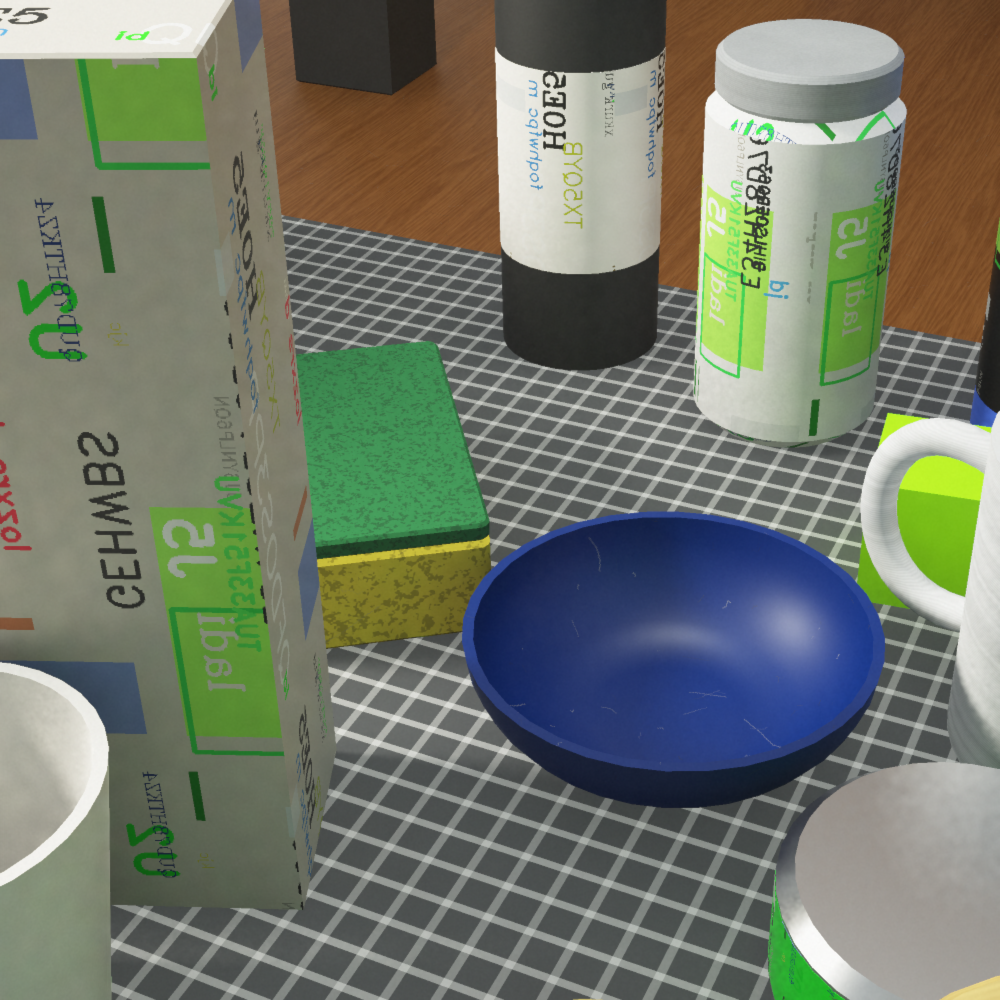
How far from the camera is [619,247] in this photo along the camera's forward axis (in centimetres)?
61.4

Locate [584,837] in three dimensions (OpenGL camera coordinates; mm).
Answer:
(22, -86, -435)

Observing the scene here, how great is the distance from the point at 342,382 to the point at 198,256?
23.7 cm

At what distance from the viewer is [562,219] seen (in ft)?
1.99

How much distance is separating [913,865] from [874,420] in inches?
10.06

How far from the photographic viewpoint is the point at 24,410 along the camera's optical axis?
0.34 m

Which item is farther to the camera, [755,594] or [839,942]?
[755,594]

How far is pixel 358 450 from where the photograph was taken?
52.0 centimetres

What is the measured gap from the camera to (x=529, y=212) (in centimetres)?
61.1

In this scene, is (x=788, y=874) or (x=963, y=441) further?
(x=963, y=441)

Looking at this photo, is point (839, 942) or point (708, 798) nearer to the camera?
point (839, 942)

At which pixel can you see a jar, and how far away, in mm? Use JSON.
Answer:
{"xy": [797, 228], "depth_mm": 538}

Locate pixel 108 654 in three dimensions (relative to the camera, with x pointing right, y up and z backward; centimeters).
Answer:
(-8.6, -3.4, -37.4)

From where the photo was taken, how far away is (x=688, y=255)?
2321mm

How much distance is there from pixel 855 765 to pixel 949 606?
5.3 cm

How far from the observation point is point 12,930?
32.4 centimetres

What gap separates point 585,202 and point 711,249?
0.06 meters

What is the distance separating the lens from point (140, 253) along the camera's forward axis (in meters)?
0.32
